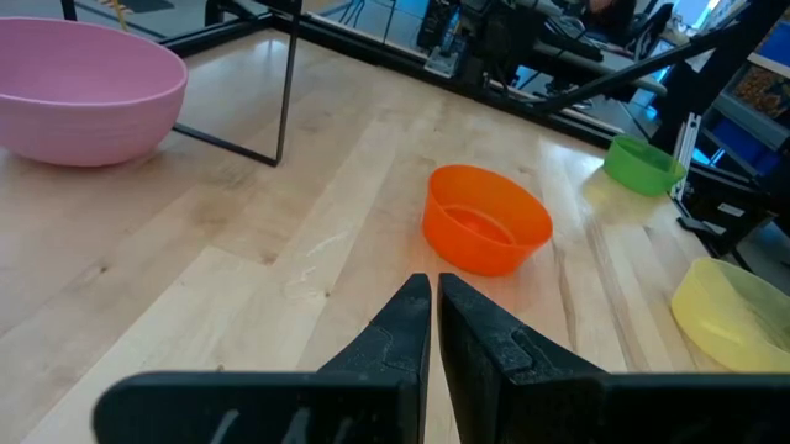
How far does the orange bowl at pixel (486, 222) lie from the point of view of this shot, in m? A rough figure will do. Estimated at 0.40m.
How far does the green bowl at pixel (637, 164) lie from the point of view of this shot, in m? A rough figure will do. Estimated at 0.59m.
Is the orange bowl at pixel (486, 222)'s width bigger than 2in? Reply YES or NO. YES.
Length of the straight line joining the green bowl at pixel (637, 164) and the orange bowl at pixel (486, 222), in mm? Straight line: 342mm.
